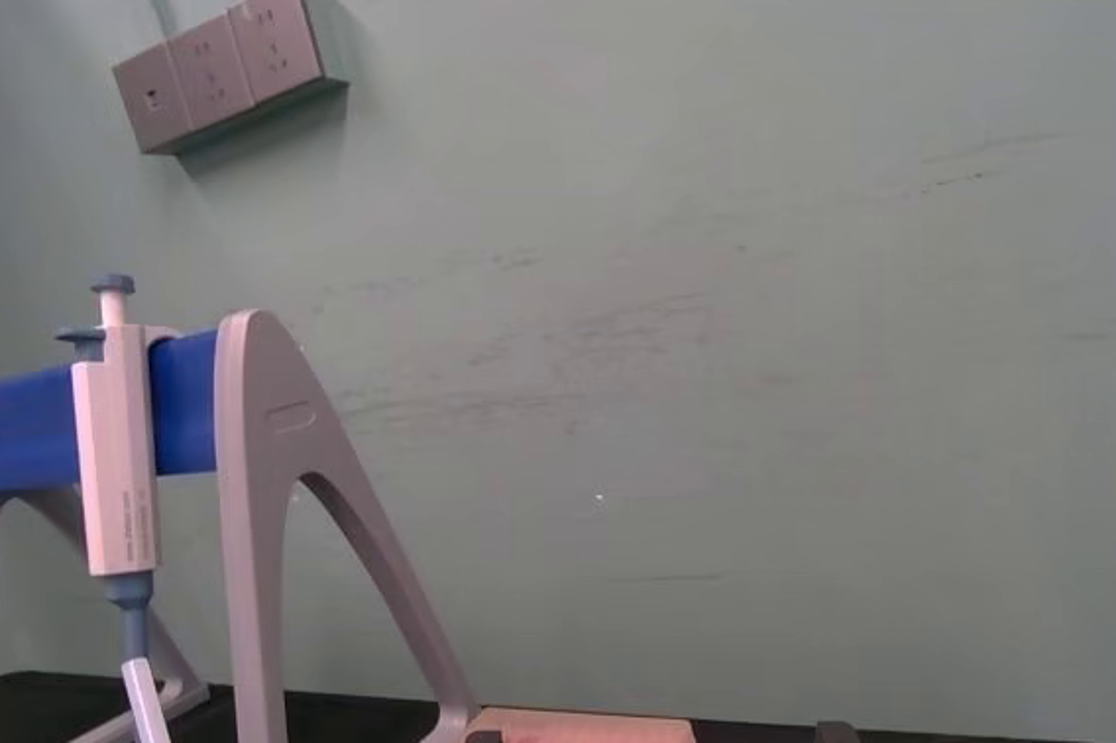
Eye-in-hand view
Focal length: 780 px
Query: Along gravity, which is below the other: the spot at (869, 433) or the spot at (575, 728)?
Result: spot at (575, 728)
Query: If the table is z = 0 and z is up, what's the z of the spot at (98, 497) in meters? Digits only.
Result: 0.204
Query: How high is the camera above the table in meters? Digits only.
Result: 0.256
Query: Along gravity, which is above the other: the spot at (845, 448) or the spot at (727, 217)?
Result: spot at (727, 217)
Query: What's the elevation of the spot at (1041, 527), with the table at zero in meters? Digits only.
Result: 0.000
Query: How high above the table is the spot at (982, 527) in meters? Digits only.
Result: 0.000
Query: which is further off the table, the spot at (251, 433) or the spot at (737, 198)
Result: spot at (737, 198)
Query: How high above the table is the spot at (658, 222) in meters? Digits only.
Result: 0.290
